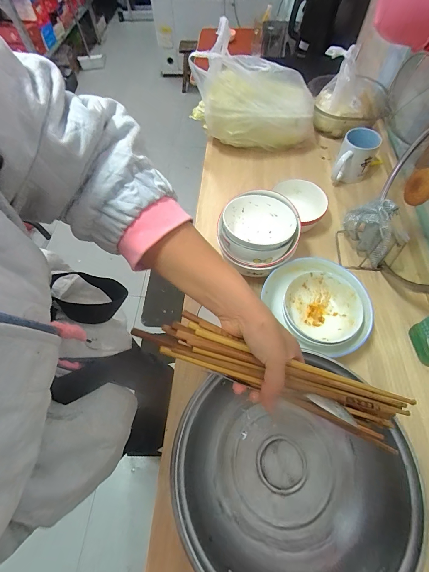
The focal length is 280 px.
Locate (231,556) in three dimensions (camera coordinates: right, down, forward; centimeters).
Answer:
(1.9, 30.2, 31.1)

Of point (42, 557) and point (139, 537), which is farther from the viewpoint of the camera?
point (139, 537)

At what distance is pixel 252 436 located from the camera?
40.4 centimetres

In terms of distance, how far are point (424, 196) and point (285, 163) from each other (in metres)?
0.40

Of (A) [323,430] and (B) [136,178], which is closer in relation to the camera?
(B) [136,178]

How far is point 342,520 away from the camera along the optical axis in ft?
1.16

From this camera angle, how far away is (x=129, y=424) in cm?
38.2

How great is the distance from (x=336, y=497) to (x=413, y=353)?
28.1cm

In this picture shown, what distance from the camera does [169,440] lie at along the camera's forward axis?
44.4 cm

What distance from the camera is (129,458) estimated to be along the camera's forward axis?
1043 mm

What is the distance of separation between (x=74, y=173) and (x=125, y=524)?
1.17 metres

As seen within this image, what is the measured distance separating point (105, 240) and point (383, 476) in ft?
1.46

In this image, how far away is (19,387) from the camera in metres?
0.18

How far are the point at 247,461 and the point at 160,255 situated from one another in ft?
1.04

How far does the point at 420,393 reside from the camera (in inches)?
18.34

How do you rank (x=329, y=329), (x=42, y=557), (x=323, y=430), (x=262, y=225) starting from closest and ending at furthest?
(x=323, y=430) → (x=329, y=329) → (x=262, y=225) → (x=42, y=557)

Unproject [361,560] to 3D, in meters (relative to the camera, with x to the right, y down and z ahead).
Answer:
(0.172, 0.322, 0.326)

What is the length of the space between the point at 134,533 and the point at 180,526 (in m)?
0.86

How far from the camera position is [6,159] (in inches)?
7.34

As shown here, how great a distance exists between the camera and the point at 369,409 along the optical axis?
27.9cm

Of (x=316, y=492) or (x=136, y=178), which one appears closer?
(x=136, y=178)

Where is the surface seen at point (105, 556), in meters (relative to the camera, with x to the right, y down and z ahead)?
(-0.349, 0.867, 0.892)

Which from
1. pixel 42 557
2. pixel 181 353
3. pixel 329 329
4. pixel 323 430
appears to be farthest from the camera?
pixel 42 557
